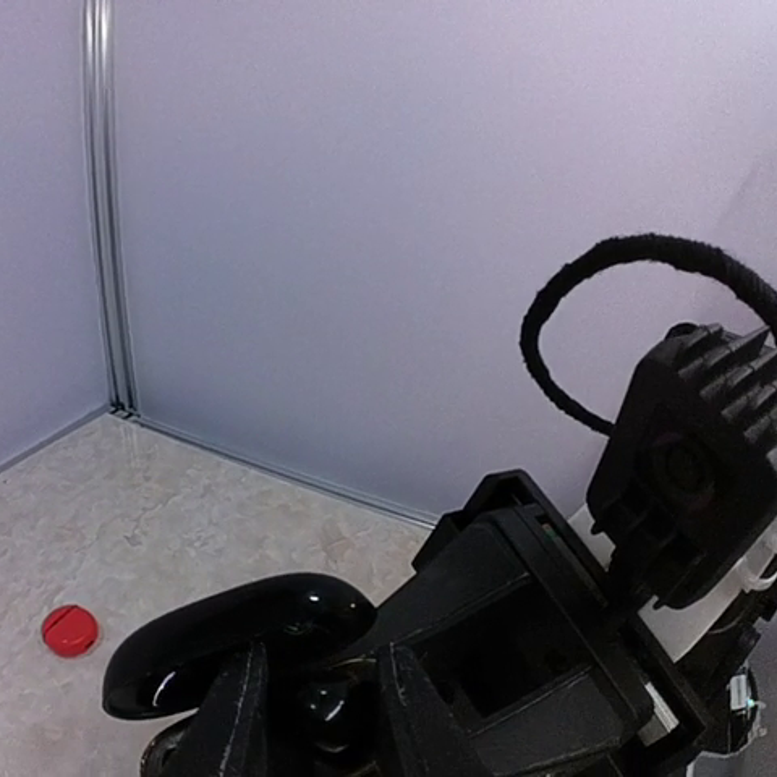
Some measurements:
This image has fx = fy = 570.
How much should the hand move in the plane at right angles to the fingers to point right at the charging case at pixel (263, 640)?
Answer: Left: 10 millimeters / up: 8 millimeters.
